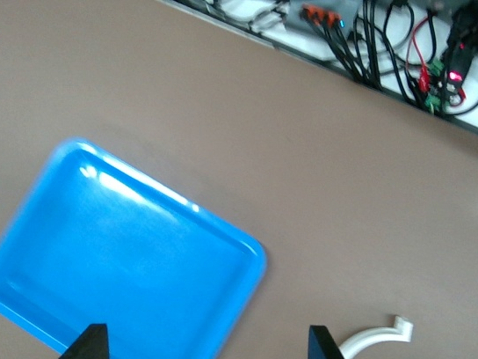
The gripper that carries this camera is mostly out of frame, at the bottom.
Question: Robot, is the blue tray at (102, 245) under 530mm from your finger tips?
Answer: yes

